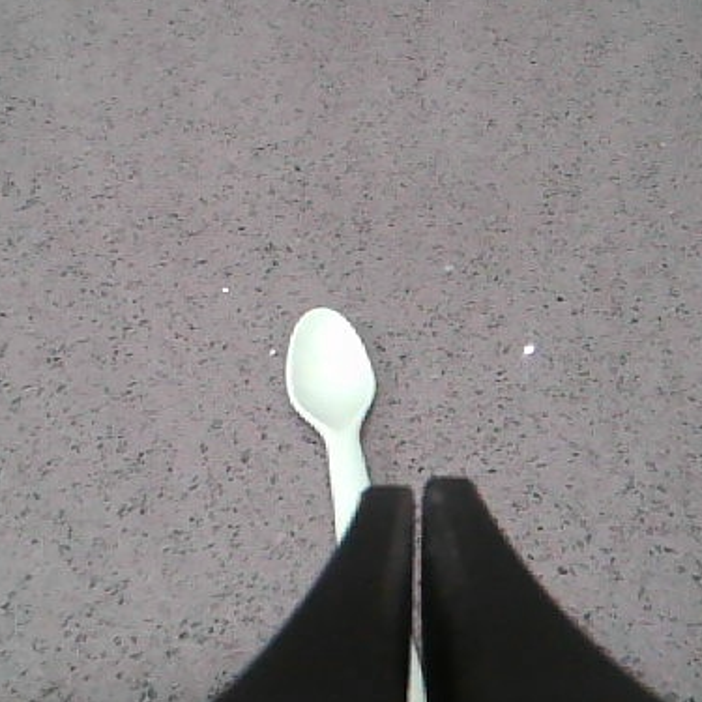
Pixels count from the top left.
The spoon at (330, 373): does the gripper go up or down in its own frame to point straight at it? Go down.
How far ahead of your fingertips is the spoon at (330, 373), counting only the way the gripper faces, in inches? Estimated 8.8 inches.
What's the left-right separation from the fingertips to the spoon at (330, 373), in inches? About 1.1 inches to the left, I think.
